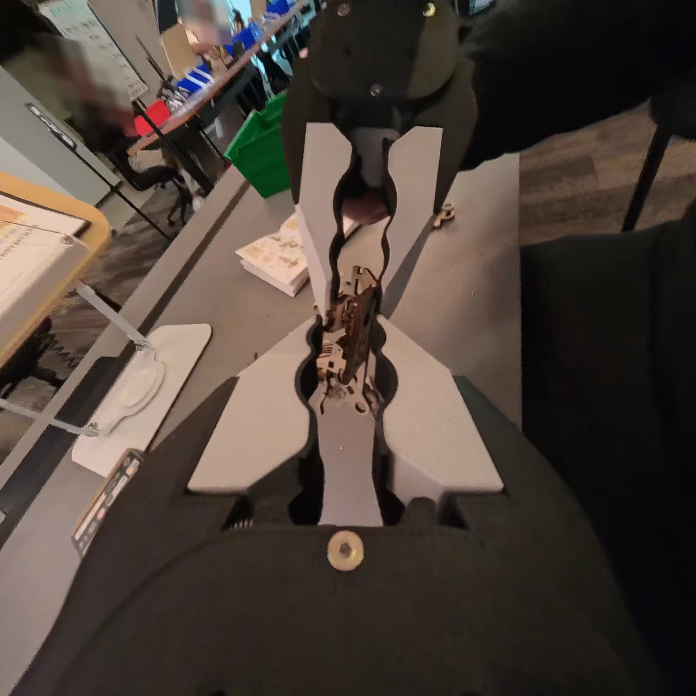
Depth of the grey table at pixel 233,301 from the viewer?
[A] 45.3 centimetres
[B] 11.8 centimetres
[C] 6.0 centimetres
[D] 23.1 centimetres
A
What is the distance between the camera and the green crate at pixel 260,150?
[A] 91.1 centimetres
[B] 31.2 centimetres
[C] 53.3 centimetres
C
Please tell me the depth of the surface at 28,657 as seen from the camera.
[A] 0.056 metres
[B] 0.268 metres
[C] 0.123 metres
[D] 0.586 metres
B
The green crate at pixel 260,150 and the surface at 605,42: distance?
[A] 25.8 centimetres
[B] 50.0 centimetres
B
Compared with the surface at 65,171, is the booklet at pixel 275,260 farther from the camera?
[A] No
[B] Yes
A
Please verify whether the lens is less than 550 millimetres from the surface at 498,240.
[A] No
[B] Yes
B
